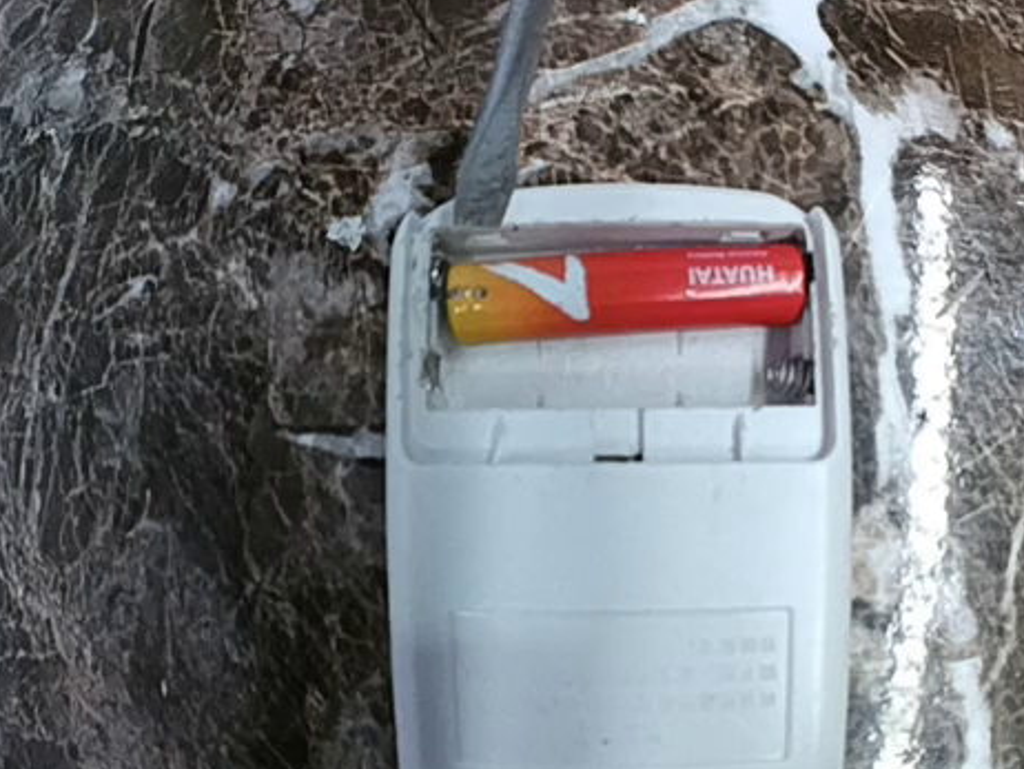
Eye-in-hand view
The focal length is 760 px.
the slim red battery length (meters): 0.043
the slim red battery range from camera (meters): 0.088
